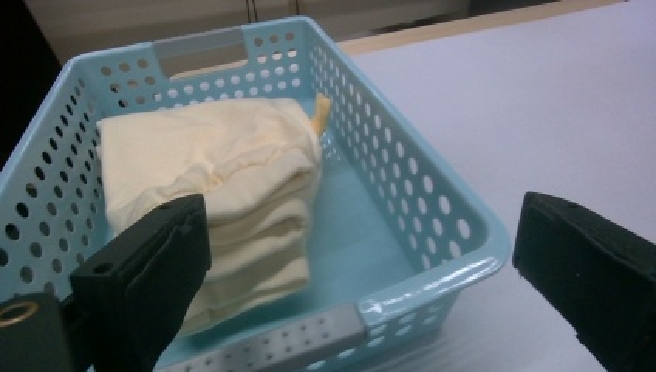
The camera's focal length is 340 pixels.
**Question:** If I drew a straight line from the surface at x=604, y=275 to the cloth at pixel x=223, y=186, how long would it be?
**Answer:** 6.4 in.

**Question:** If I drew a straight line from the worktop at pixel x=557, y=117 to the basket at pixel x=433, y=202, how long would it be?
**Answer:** 9.7 in.

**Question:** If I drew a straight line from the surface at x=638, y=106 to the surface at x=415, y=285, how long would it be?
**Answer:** 14.6 in.

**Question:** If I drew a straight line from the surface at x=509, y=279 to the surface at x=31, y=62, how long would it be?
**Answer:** 48.1 in.

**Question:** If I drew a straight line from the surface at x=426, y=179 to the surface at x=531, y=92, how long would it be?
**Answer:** 10.9 in.

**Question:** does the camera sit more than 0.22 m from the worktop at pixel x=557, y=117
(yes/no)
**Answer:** Yes.

